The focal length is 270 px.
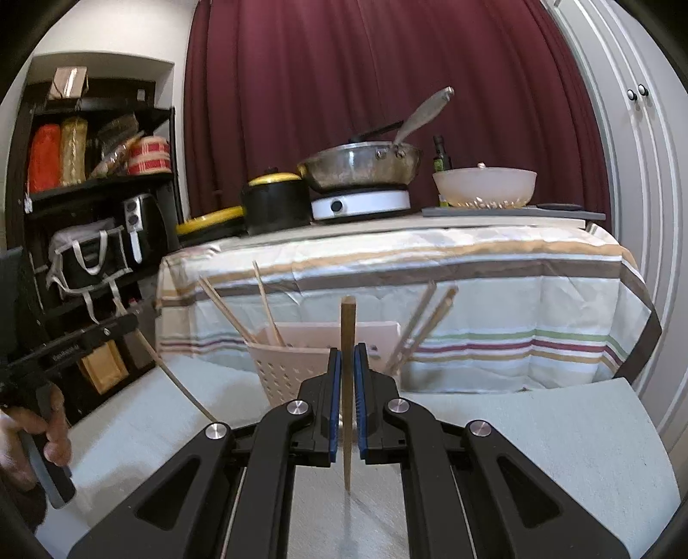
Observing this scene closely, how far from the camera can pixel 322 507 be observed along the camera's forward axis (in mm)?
210

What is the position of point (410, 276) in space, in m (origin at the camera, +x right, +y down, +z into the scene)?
(0.105, -0.022, 0.420)

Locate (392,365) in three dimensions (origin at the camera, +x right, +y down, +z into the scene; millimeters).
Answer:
(46, 76, 253)

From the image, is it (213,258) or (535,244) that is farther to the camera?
(213,258)

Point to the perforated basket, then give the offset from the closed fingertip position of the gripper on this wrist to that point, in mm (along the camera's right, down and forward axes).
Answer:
(287, 369), offset (-69, 57, 164)

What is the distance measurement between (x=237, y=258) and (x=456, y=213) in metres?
0.491

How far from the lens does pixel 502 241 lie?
14.07 inches

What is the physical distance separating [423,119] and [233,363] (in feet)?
2.376

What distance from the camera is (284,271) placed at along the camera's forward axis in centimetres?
51.2

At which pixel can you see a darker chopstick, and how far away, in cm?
(348, 344), 11.2 cm

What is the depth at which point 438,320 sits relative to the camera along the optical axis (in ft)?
0.645

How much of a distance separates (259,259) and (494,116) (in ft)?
2.924

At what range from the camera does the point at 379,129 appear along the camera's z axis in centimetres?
58.7

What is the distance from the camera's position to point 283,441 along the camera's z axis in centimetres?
6.1

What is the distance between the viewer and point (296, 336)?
1.142 feet

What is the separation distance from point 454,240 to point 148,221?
109.0 centimetres

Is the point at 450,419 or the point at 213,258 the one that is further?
the point at 213,258

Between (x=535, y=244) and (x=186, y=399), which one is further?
(x=186, y=399)

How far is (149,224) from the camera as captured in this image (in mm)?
835
